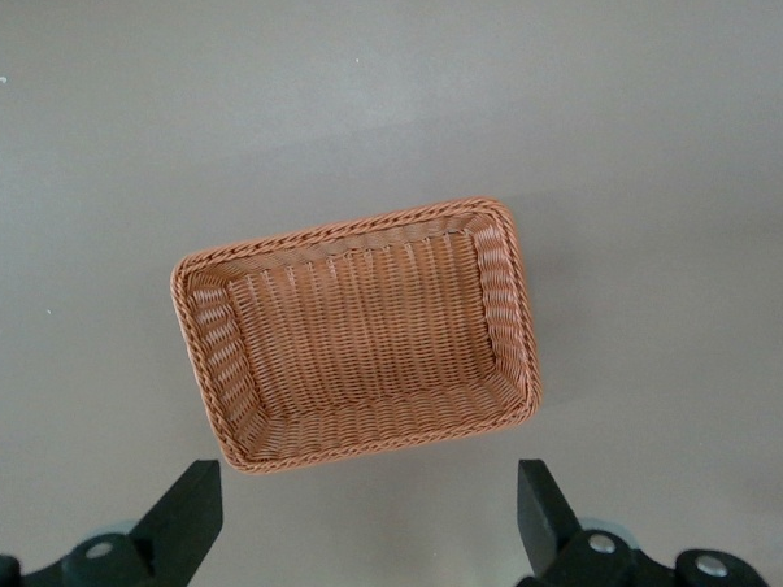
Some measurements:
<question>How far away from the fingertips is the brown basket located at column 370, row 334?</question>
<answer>401 mm</answer>
